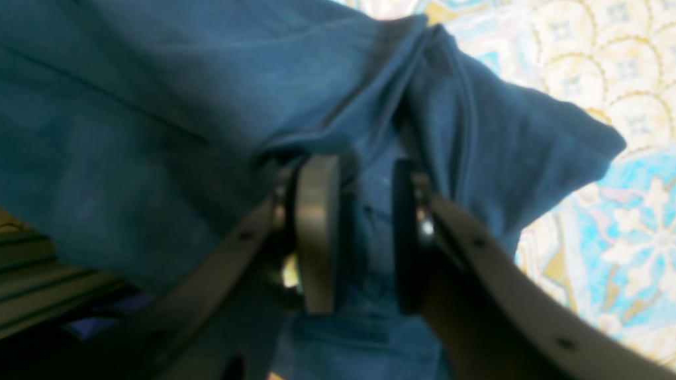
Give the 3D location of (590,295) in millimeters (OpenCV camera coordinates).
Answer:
(130, 54, 177)

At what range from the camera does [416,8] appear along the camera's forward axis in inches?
7.32

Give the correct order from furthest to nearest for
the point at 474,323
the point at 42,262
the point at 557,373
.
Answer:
the point at 42,262, the point at 474,323, the point at 557,373

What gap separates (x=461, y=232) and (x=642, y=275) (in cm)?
16.4

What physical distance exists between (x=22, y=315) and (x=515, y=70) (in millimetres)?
390

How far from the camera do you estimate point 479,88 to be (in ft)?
0.47

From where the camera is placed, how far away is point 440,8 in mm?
185

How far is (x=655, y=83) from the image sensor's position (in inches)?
6.92

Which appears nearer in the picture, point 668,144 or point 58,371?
point 58,371

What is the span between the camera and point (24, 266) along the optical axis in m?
0.30

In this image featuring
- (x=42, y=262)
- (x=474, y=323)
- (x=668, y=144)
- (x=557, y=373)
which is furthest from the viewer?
(x=42, y=262)

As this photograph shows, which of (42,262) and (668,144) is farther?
(42,262)

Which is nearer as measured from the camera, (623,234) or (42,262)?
(623,234)

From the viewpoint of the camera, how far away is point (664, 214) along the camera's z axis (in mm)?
175

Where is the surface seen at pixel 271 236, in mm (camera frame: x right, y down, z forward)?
(-16, 11, 86)

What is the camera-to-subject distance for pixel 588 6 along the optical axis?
0.18 m

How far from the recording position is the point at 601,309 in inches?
6.97

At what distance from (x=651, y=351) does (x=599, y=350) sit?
18.8 centimetres

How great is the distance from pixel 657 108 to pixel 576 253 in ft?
0.28

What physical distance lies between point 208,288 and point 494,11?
0.618 feet

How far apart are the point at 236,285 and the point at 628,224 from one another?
7.85 inches

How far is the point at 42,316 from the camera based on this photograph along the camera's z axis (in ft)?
1.01

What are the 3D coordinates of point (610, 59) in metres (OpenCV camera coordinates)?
(0.138, -0.066, 0.178)
